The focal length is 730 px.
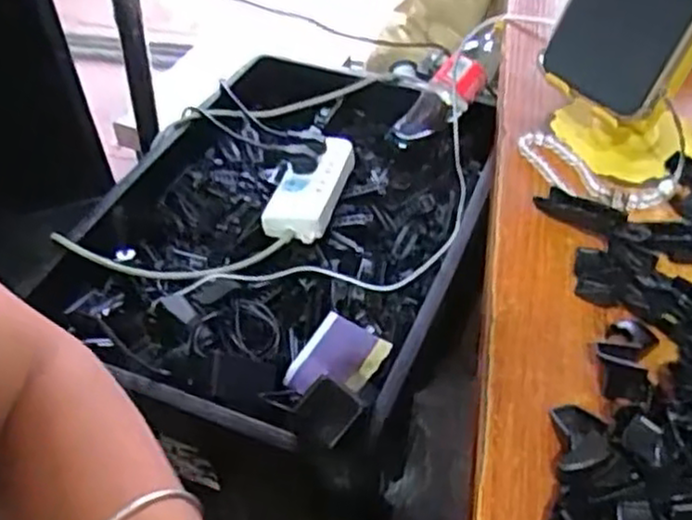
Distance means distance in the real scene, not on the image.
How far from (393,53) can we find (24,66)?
33.59 inches

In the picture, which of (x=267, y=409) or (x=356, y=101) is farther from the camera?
(x=356, y=101)

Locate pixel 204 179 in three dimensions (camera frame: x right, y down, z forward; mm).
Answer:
(-191, -108, 983)

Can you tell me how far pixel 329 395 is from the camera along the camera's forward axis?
0.608m

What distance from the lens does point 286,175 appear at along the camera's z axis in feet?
3.077

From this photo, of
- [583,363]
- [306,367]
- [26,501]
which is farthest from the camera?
[306,367]

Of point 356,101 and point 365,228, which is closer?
point 365,228

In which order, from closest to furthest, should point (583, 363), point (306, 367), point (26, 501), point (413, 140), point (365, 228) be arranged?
point (26, 501)
point (583, 363)
point (306, 367)
point (365, 228)
point (413, 140)

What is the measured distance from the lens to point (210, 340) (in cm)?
75.6

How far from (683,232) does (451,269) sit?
0.409m

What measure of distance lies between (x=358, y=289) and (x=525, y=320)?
1.508ft

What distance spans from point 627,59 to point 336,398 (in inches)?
15.17

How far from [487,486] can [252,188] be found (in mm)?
693

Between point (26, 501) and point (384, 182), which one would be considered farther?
point (384, 182)

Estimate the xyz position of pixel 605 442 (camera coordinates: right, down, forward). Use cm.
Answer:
(10.5, 7.4, 29.7)

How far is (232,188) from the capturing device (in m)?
0.962

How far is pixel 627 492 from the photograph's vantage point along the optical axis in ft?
0.932

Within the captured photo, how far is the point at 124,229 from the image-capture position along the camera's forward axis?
895 mm

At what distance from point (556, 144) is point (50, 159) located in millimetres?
719

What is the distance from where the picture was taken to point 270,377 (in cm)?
69.6

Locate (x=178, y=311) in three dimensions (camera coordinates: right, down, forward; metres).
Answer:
(-0.182, 0.056, 0.792)

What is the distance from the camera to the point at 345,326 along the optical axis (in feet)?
2.554

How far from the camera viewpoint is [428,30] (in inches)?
58.81
